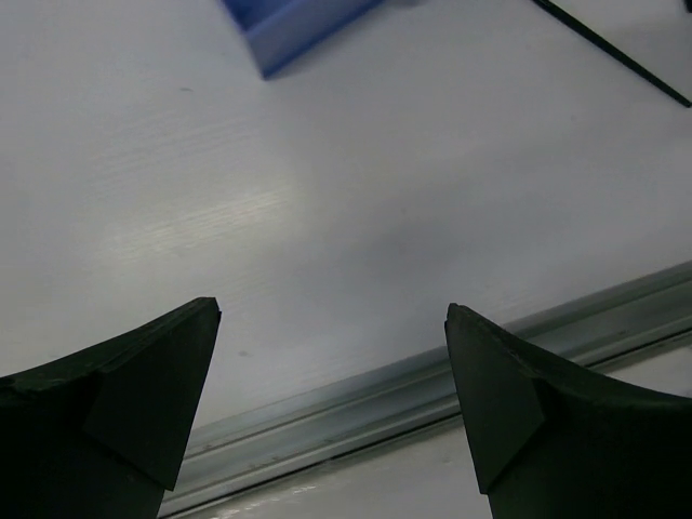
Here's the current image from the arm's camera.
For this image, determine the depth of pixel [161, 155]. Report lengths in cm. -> Around 29.9cm
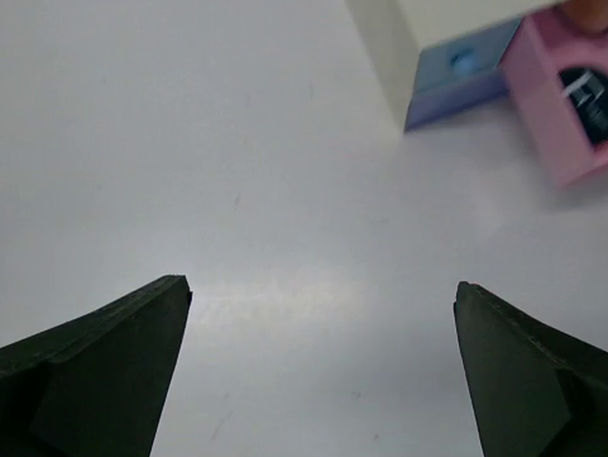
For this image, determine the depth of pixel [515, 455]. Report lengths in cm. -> Around 9.5cm
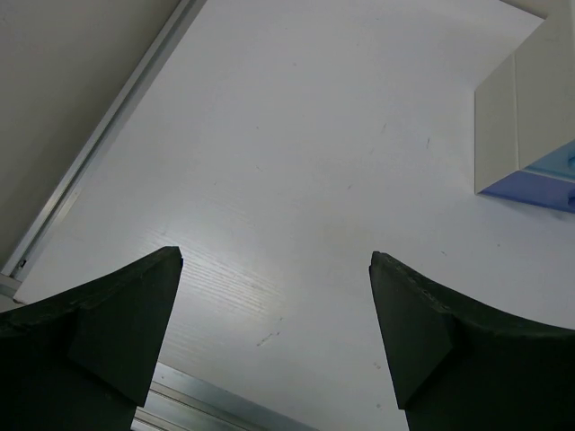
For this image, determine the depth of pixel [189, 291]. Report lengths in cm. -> Around 38.7cm
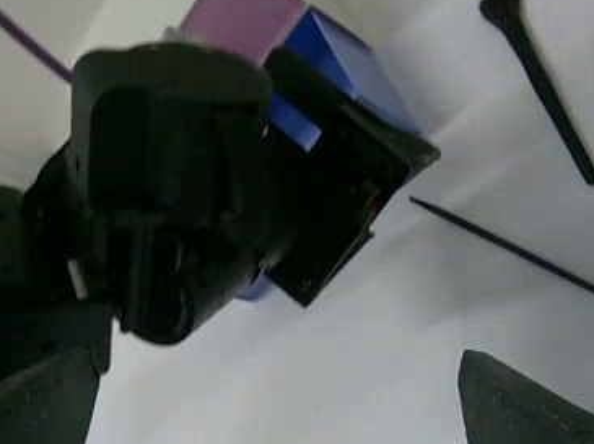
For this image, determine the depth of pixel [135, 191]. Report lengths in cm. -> Around 23.2cm
